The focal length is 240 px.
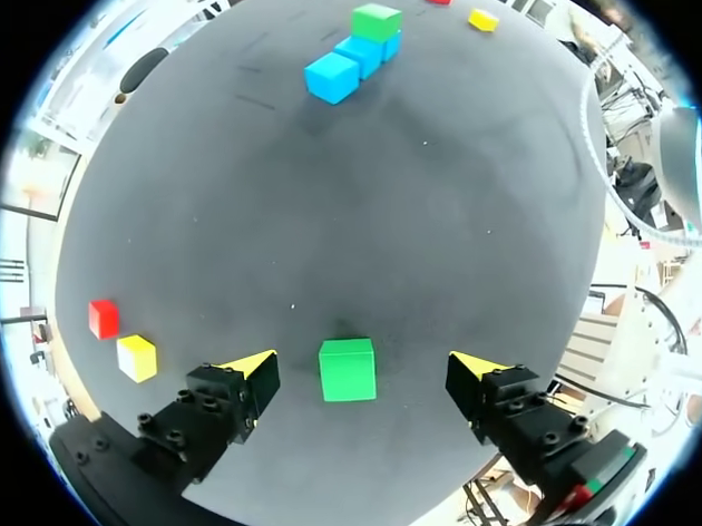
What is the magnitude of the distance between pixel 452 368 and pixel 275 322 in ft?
0.370

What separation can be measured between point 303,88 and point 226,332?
208mm

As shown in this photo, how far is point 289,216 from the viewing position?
0.502ft

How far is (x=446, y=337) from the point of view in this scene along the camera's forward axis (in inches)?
5.78

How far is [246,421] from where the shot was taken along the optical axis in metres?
0.067

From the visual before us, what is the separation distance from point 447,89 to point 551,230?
0.522ft

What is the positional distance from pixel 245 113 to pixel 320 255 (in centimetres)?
14.6

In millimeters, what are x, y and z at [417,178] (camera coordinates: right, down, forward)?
(46, -60, 154)

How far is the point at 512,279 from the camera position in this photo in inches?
5.85

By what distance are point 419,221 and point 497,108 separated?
156 mm

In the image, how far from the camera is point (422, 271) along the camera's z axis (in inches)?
5.90

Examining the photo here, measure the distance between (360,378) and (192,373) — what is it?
0.085 m

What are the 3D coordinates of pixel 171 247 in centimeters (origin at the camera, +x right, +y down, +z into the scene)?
(-15.0, -1.4, 15.3)

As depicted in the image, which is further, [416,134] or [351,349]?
[416,134]

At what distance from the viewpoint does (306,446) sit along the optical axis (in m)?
0.142

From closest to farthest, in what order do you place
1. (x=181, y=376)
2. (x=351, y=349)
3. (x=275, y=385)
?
1. (x=275, y=385)
2. (x=351, y=349)
3. (x=181, y=376)

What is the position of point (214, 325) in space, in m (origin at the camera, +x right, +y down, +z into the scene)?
(-0.102, 0.046, 0.149)

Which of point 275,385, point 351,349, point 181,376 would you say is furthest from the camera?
point 181,376

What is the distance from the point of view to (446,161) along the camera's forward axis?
15.5 centimetres

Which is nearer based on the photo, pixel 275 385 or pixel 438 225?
pixel 275 385

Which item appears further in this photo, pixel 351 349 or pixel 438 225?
pixel 438 225

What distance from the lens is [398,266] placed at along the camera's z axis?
15.0 centimetres

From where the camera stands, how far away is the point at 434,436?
0.141 m
